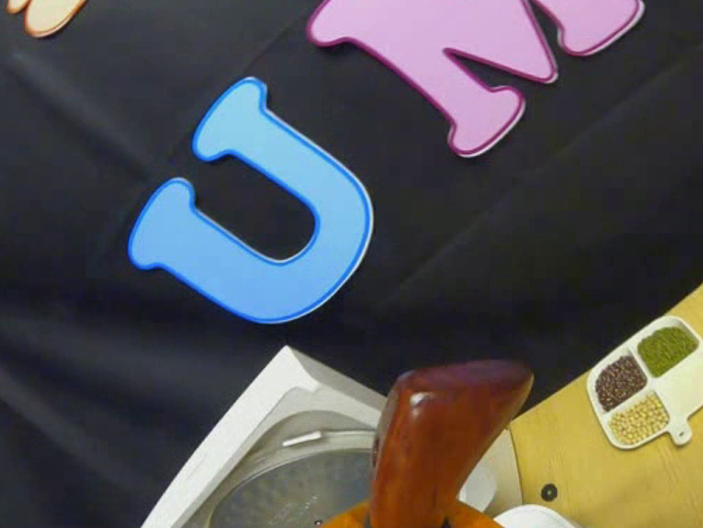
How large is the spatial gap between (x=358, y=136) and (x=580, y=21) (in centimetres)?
34.3

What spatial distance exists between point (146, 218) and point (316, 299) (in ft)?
0.951

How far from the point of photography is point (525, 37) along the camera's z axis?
0.466 m

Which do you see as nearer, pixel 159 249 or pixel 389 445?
pixel 389 445

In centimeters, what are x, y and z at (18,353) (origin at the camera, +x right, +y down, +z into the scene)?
(-68.2, 18.0, 70.8)

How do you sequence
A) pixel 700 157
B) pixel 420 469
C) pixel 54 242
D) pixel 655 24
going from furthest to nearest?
1. pixel 54 242
2. pixel 700 157
3. pixel 655 24
4. pixel 420 469

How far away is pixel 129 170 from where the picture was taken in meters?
0.592

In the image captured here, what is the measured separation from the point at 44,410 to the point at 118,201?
559mm

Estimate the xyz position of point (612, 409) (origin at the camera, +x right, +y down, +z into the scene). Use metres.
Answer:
(0.320, 0.200, 0.461)

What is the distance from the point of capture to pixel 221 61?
537mm

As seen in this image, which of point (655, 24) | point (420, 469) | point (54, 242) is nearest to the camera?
point (420, 469)

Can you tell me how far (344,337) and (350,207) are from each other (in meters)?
0.230

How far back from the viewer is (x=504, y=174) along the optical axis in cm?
54.1

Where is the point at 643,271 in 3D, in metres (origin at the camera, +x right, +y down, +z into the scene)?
(0.422, 0.005, 0.557)

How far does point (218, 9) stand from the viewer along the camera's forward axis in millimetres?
509

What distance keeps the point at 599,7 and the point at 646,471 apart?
2.134 feet

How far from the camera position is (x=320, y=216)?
0.594 metres

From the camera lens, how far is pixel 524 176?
1.761ft

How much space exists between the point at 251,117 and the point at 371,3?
225 millimetres

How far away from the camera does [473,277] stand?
601 millimetres

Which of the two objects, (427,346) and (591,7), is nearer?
(591,7)

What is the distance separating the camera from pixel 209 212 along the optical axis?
0.613 m
